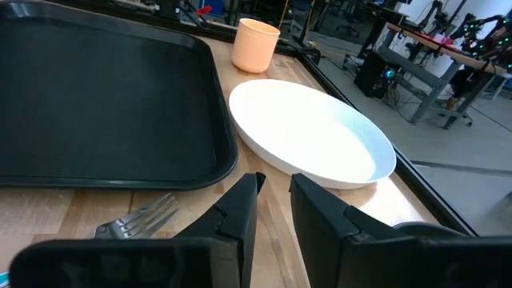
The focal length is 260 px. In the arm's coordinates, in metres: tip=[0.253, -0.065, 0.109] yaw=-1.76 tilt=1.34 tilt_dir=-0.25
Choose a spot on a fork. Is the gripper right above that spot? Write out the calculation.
Fork: pixel (137, 220)
Spot straight below the gripper: below the picture
Gap right in the picture ≈ -0.082 m
Gap up in the picture ≈ 0.064 m
Picture right, in the arm's axes = (cos(yaw), sin(yaw)) = (cos(-1.76), sin(-1.76)) = (-0.188, -0.982)
Picture up, in the arm's axes = (-sin(yaw), cos(yaw)) = (0.982, -0.188)
Move = gap right × picture right + gap up × picture up = -0.082 × (-0.188, -0.982) + 0.064 × (0.982, -0.188) = (0.078, 0.068) m
Target = tip + move = (0.253, -0.065) + (0.078, 0.068) = (0.331, 0.003) m
Length of the move = √(0.078² + 0.068²) = 0.103 m
Lined up (within 0.02 m)? 0.103 ≥ 0.02, so no
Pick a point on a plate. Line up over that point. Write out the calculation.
Plate: pixel (311, 131)
Spot straight below the gripper: below the picture
Gap right in the picture ≈ 0.116 m
Gap up in the picture ≈ 0.293 m
Picture right, in the arm's axes = (cos(yaw), sin(yaw)) = (cos(-1.76), sin(-1.76)) = (-0.188, -0.982)
Picture up, in the arm's axes = (-sin(yaw), cos(yaw)) = (0.982, -0.188)
Move = gap right × picture right + gap up × picture up = 0.116 × (-0.188, -0.982) + 0.293 × (0.982, -0.188) = (0.266, -0.169) m
Target = tip + move = (0.253, -0.065) + (0.266, -0.169) = (0.519, -0.234) m
Length of the move = √(0.266² + (-0.169)²) = 0.315 m
Lined up before moving (within 0.02 m)? 0.315 ≥ 0.02, so no
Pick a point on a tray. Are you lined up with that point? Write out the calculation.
Tray: pixel (104, 95)
Spot straight below the gripper: below the picture
Gap right in the picture ≈ -0.194 m
Gap up in the picture ≈ 0.248 m
Picture right, in the arm's axes = (cos(yaw), sin(yaw)) = (cos(-1.76), sin(-1.76)) = (-0.188, -0.982)
Picture up, in the arm's axes = (-sin(yaw), cos(yaw)) = (0.982, -0.188)
Move = gap right × picture right + gap up × picture up = -0.194 × (-0.188, -0.982) + 0.248 × (0.982, -0.188) = (0.280, 0.144) m
Target = tip + move = (0.253, -0.065) + (0.280, 0.144) = (0.533, 0.079) m
Length of the move = √(0.280² + 0.144²) = 0.315 m
Lined up (within 0.02 m)? 0.315 ≥ 0.02, so no
